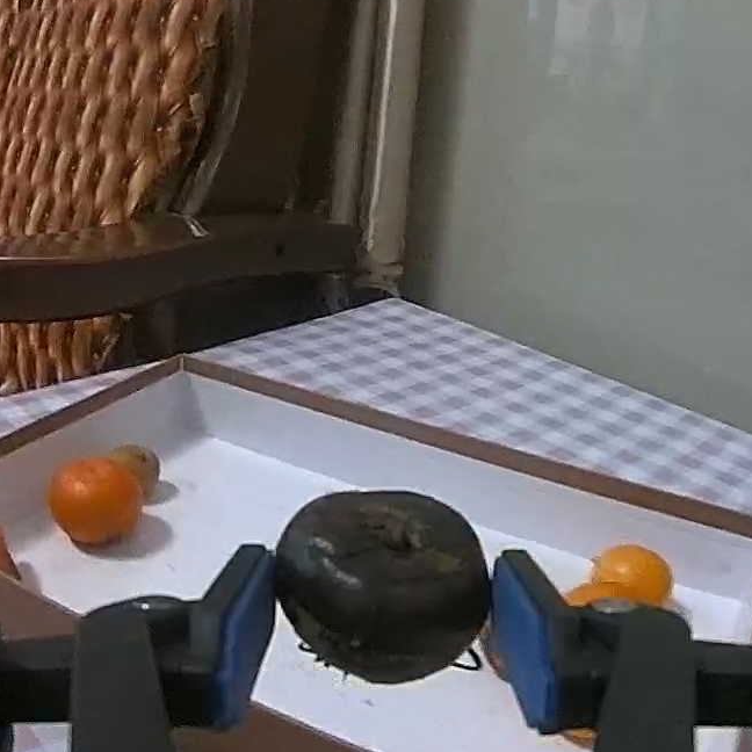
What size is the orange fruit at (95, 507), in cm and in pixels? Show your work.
Actual size ≈ 4.1 cm
Edge pixels: (95, 456), (95, 549)
Size in pixels = 549 - 456 = 93 px
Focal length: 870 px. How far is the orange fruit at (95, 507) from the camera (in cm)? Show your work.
Depth = focal length · actual size / size in pixels = 870 · 4.1 / 93 = 38.4 cm
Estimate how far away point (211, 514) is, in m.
0.409
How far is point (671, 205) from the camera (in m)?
0.624
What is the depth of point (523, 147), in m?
0.714
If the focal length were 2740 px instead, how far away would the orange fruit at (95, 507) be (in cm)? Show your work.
Depth = focal length · actual size / size in pixels = 2740 · 4.1 / 93 = 120.8 cm
